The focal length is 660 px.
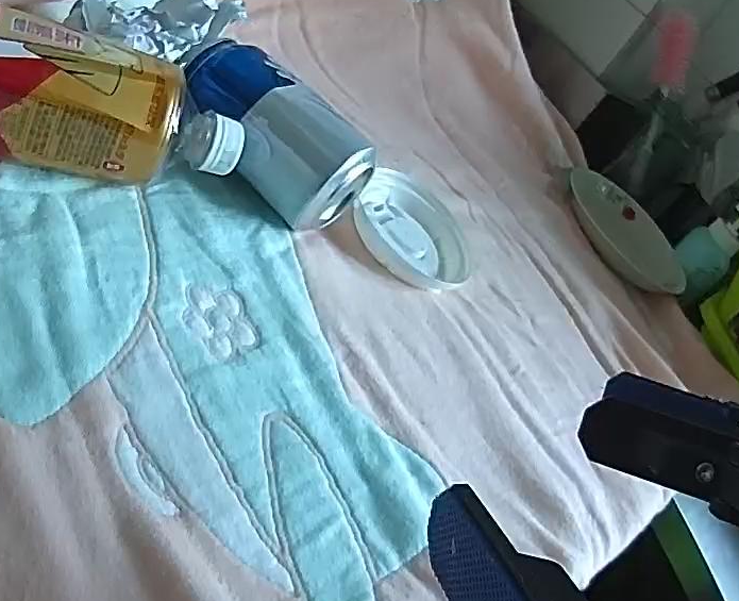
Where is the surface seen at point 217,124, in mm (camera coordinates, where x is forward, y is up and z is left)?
(309, 87, 72)

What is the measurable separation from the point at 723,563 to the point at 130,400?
503 mm

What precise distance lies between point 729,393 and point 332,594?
0.524m

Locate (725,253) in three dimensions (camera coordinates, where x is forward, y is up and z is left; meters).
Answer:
(0.702, 0.056, -0.433)

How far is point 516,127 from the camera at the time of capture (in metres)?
0.668

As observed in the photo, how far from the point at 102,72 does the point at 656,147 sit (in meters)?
0.731

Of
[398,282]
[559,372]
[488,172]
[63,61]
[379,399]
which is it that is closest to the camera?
[63,61]

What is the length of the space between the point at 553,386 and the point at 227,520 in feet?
0.891

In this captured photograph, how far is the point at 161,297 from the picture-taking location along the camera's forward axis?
0.279 m

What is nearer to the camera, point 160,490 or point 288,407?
point 160,490

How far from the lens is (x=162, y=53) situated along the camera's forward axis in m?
0.316

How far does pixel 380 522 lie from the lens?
10.72 inches

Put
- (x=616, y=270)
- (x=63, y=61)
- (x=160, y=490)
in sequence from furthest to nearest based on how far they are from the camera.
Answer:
1. (x=616, y=270)
2. (x=63, y=61)
3. (x=160, y=490)

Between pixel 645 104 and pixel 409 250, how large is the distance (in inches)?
21.11

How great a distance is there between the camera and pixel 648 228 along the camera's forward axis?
767 millimetres

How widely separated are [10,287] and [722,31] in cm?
100.5

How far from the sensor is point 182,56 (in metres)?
0.337

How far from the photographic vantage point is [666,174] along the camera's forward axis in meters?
0.805

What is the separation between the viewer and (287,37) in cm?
53.2

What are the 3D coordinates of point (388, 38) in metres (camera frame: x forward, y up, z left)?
(0.573, 0.238, -0.027)

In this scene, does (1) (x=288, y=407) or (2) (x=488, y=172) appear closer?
(1) (x=288, y=407)

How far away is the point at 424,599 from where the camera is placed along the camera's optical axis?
0.252 metres

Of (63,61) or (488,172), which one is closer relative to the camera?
(63,61)
